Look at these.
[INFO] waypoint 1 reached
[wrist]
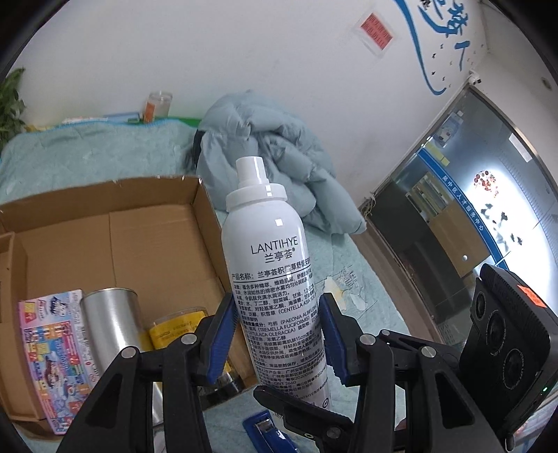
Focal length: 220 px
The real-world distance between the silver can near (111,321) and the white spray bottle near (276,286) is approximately 0.24 meters.
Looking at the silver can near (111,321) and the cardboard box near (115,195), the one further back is the cardboard box.
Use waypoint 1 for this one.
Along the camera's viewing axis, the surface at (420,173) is 2.20 meters out.
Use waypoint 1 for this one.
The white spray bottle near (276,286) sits 0.10 meters from the camera.
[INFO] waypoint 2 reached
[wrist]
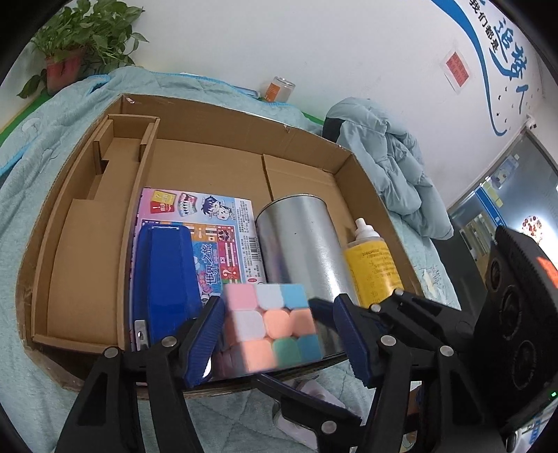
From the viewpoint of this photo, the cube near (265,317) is 0.14 meters away.
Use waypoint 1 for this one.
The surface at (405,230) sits 2.50 meters from the camera.
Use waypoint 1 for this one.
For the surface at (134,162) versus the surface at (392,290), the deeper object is the surface at (392,290).
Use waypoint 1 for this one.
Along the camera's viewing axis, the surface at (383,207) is 2.67 meters out.
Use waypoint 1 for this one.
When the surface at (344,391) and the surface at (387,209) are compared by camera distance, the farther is the surface at (387,209).
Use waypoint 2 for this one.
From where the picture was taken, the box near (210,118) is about 0.33 meters away.
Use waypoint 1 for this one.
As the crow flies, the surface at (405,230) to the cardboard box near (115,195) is 2.95 meters.
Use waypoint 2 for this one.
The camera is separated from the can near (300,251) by 0.22 meters.
